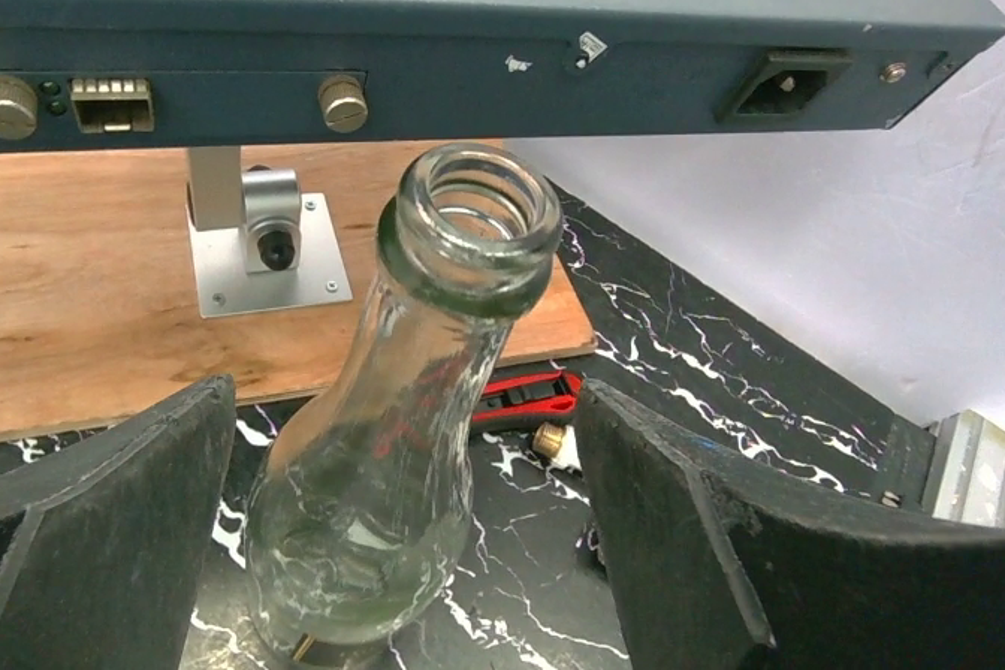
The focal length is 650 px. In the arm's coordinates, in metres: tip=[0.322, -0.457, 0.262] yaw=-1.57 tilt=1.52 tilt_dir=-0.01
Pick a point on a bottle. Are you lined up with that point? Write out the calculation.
Bottle: pixel (361, 498)
Going straight down, the gripper lands at: (402, 394)
Offset right in the image ≈ -0.003 m
Offset up in the image ≈ -0.008 m
Image right, in the arm's axes = (cos(yaw), sin(yaw)) = (cos(-1.57), sin(-1.57)) = (0.001, -1.000)
Image up, in the arm's axes = (-sin(yaw), cos(yaw)) = (1.000, 0.001)
Move = offset right × image right + offset up × image up = -0.003 × (0.001, -1.000) + (-0.008) × (1.000, 0.001) = (-0.008, 0.003) m
Goal = tip + move = (0.322, -0.457) + (-0.008, 0.003) = (0.314, -0.454) m
Distance to move = √((-0.008)² + 0.003²) = 0.009 m
Lined up (within 0.02 m)? 0.009 < 0.02, so yes
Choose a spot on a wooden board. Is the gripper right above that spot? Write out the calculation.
Wooden board: pixel (53, 334)
Going straight down, the gripper lands at: (402, 394)
Offset right in the image ≈ -0.172 m
Offset up in the image ≈ 0.149 m
Image right, in the arm's axes = (cos(yaw), sin(yaw)) = (cos(-1.57), sin(-1.57)) = (0.001, -1.000)
Image up, in the arm's axes = (-sin(yaw), cos(yaw)) = (1.000, 0.001)
Move = offset right × image right + offset up × image up = -0.172 × (0.001, -1.000) + 0.149 × (1.000, 0.001) = (0.149, 0.172) m
Goal = tip + move = (0.322, -0.457) + (0.149, 0.172) = (0.471, -0.285) m
Distance to move = √(0.149² + 0.172²) = 0.228 m
Lined up (within 0.02 m)? 0.228 ≥ 0.02, so no
